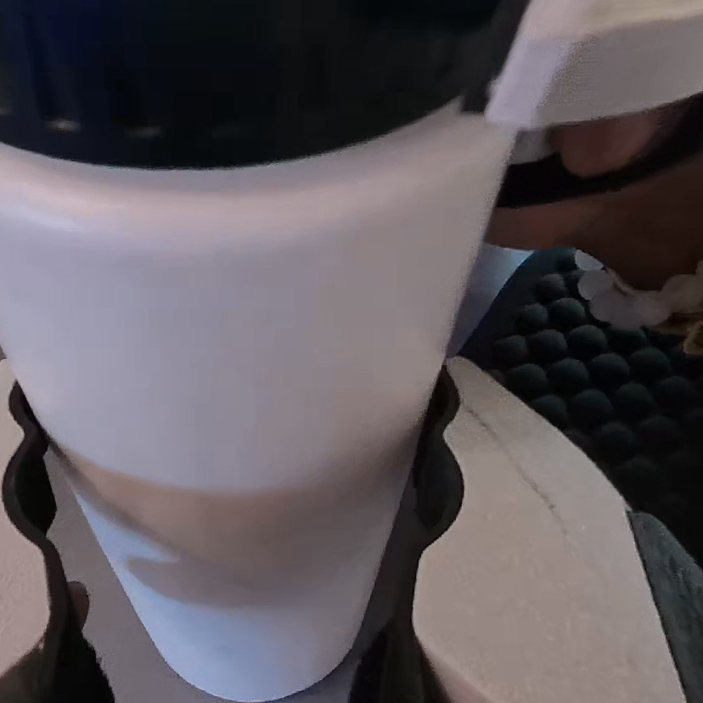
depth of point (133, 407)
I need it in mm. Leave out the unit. 76
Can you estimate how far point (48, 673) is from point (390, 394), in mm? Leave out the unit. 51
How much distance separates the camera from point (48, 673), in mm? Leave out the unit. 62
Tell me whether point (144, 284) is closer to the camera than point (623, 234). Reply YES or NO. YES
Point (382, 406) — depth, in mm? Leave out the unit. 88
